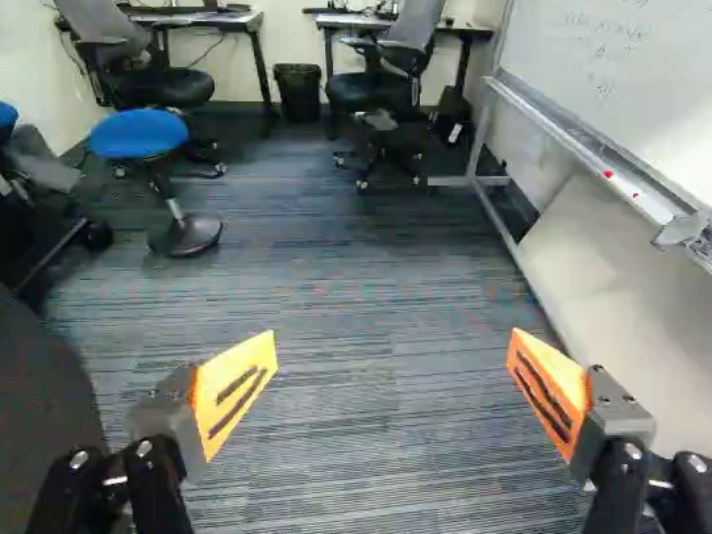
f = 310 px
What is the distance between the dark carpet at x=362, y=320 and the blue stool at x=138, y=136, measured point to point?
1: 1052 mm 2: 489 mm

1: 1052 mm

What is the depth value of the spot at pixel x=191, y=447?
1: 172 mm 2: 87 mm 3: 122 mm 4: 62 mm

3: 122 mm

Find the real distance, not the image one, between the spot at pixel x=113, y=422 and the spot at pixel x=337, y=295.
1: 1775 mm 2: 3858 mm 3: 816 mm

3: 816 mm

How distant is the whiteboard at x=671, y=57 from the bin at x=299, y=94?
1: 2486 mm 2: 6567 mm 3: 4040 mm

1: 2486 mm

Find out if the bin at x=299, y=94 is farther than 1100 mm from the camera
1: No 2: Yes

2: Yes

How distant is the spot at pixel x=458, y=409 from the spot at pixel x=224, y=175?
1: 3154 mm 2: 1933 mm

2: 1933 mm

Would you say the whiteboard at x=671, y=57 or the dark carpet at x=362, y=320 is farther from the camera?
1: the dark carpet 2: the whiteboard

1: the dark carpet

